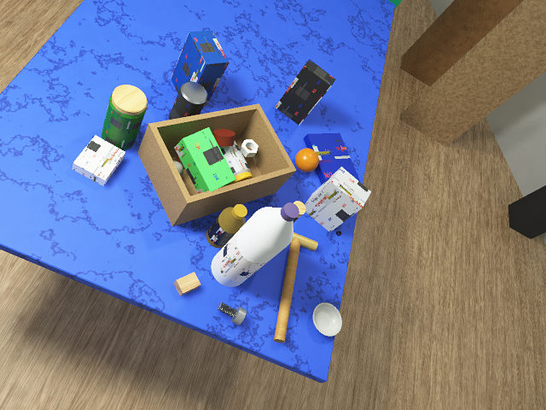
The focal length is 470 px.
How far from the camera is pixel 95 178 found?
3.307 feet

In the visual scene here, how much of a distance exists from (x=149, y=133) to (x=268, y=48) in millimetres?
623

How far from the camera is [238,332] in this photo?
3.308 feet

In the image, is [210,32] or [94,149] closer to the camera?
[94,149]

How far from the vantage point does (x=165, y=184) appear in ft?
3.335

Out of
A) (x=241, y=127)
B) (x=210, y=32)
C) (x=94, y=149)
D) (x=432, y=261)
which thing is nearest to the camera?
(x=94, y=149)

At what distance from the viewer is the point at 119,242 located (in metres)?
0.983

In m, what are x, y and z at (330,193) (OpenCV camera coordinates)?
(0.142, -0.028, 1.145)

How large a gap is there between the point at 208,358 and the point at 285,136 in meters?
0.889

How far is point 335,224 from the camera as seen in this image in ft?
3.970

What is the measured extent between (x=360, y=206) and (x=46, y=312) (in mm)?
1107

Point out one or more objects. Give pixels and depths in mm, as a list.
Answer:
- block (187,284): 984 mm
- can (188,101): 1080 mm
- box (337,200): 1149 mm

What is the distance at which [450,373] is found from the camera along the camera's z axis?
2157 mm

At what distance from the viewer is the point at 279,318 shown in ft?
3.430

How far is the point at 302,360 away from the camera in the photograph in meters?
1.044

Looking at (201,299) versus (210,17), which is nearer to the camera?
(201,299)

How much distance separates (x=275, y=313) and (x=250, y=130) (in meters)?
0.469

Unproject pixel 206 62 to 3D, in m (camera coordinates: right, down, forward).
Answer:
(-0.156, -0.330, 1.082)
